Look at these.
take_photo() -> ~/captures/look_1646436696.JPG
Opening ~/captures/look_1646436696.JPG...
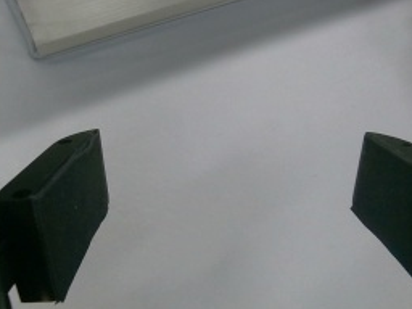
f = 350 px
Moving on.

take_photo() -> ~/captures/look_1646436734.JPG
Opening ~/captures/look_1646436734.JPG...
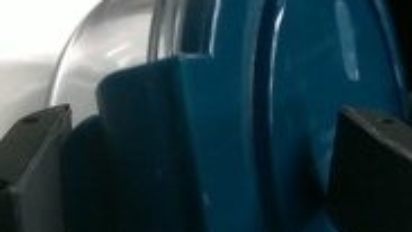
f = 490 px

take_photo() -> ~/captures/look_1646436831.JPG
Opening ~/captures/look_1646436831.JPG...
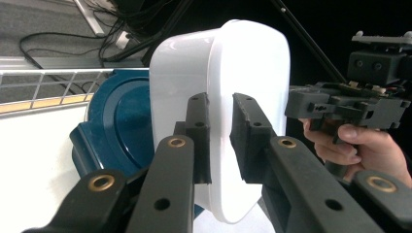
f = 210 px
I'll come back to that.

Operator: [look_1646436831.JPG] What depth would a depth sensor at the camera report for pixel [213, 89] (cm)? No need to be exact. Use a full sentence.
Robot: Along the camera's viewing axis, pixel [213, 89] is 12 centimeters out.
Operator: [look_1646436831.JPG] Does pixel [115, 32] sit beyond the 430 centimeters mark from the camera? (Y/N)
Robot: N
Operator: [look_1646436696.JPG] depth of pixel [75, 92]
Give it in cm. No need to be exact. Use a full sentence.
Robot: Pixel [75, 92] has a depth from the camera of 22 centimeters.
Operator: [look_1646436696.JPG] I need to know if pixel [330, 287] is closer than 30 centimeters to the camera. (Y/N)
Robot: Y
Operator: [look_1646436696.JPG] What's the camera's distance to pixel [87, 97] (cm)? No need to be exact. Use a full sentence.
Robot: From the look of it, pixel [87, 97] is 22 centimeters from the camera.
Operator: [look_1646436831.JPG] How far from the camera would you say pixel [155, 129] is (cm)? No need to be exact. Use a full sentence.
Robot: Looking through the camera, pixel [155, 129] is about 17 centimeters away.
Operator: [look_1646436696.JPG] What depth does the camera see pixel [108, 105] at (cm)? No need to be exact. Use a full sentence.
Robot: Pixel [108, 105] has a depth from the camera of 21 centimeters.
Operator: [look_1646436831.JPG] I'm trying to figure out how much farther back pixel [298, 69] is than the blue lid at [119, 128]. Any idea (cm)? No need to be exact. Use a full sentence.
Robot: Along the optical axis, pixel [298, 69] lies beyond the blue lid at [119, 128] by 104 centimeters.
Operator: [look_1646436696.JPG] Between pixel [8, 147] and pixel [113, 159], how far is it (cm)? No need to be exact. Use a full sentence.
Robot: The distance of pixel [113, 159] from pixel [8, 147] is about 6 centimeters.
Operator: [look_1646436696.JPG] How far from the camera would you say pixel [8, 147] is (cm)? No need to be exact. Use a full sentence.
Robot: Measured from the camera, pixel [8, 147] is 19 centimeters away.
